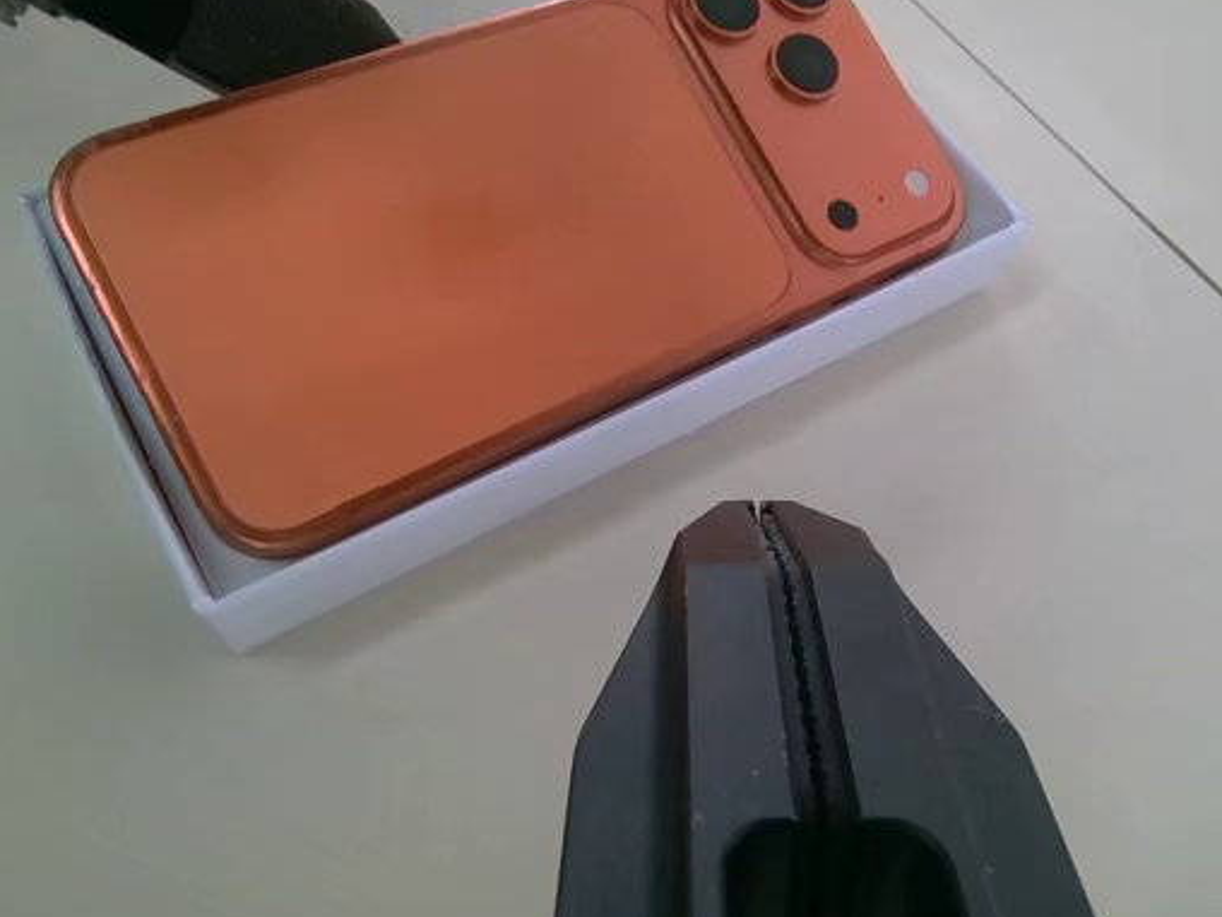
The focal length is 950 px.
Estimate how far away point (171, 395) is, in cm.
14.8
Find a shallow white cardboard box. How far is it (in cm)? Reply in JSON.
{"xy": [251, 600], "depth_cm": 14.8}
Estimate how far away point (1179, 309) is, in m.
0.235
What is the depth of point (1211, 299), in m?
0.239
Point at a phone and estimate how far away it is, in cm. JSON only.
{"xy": [701, 97], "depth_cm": 18.6}
